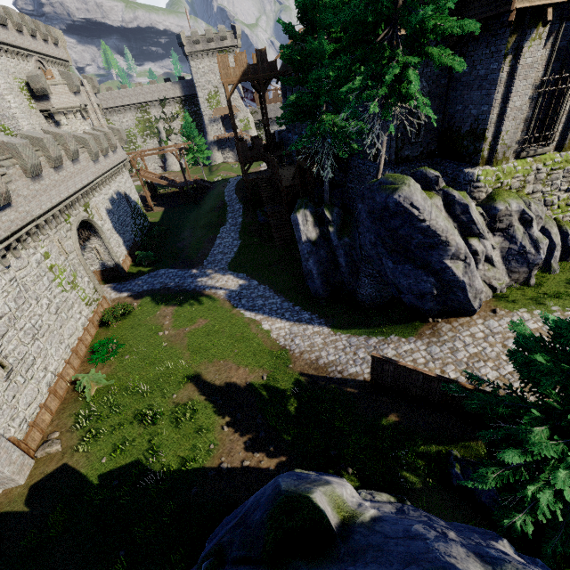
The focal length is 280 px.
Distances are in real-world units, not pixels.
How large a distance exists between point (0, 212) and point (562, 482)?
22838 millimetres

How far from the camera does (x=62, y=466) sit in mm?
12688

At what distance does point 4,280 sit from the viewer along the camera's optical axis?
14.2 metres

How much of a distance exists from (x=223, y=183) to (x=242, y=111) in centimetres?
3021

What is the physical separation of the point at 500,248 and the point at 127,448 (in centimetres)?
1974

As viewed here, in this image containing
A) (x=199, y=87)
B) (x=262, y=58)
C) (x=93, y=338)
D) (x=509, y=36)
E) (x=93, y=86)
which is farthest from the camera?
(x=199, y=87)

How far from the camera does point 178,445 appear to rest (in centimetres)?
1274

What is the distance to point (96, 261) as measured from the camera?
86.3 feet

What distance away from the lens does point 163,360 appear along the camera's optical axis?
57.5ft

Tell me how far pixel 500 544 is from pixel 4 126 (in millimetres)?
46594

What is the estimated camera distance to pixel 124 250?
94.9 feet

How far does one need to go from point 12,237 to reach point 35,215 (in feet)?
7.94

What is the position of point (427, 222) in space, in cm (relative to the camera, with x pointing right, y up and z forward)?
(590, 261, 1183)

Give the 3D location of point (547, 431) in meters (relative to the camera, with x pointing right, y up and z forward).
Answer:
(5.89, -3.29, 6.40)

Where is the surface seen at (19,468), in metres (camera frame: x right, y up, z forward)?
(-11.41, -7.89, 12.23)

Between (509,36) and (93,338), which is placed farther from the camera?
(93,338)

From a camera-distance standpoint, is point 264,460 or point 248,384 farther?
point 248,384

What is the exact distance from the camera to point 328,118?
14.4 m

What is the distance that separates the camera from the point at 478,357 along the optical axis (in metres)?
12.2

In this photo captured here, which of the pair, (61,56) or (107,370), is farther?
(61,56)

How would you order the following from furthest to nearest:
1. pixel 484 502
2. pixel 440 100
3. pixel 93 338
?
pixel 93 338
pixel 440 100
pixel 484 502

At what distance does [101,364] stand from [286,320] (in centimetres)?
1194

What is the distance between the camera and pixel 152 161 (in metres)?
64.8
